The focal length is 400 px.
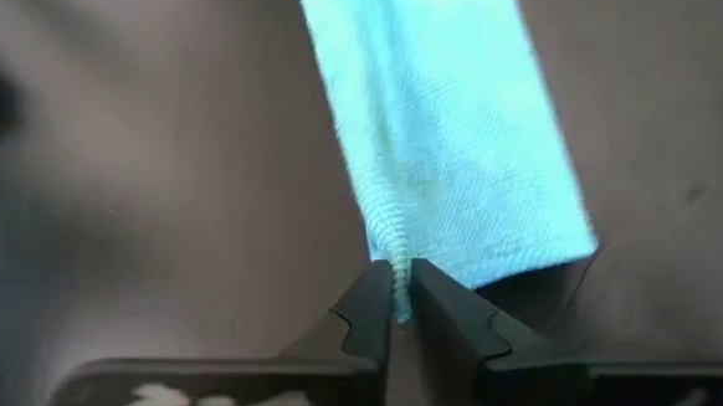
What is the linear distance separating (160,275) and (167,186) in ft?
0.142

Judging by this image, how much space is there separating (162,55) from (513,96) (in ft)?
0.580

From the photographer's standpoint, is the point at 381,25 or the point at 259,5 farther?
the point at 259,5

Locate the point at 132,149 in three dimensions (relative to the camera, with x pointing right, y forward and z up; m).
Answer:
(-0.120, 0.210, 0.028)

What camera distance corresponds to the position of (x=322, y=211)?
0.549 ft

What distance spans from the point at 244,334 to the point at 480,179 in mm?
119

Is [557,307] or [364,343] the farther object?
[557,307]

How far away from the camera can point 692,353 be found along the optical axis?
119mm

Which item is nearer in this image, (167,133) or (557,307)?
(557,307)

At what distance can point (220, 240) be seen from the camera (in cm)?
18.4

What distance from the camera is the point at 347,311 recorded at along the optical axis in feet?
0.238

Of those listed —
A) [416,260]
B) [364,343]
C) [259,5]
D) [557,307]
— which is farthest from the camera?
[259,5]

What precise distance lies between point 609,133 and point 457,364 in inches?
4.19

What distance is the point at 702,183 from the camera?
4.85 inches

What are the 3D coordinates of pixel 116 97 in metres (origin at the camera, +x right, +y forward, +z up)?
(-0.134, 0.218, 0.058)

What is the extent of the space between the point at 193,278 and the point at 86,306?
2.90 inches

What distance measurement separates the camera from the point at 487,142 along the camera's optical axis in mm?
135

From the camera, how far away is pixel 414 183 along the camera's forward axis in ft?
0.446

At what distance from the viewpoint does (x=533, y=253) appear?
12.4 centimetres

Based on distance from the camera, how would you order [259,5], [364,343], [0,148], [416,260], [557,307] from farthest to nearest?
[0,148] → [259,5] → [557,307] → [416,260] → [364,343]

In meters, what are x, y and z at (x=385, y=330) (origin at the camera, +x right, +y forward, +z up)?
(0.004, 0.067, -0.021)

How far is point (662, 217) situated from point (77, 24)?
305 mm

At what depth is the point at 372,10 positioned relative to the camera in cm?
14.9
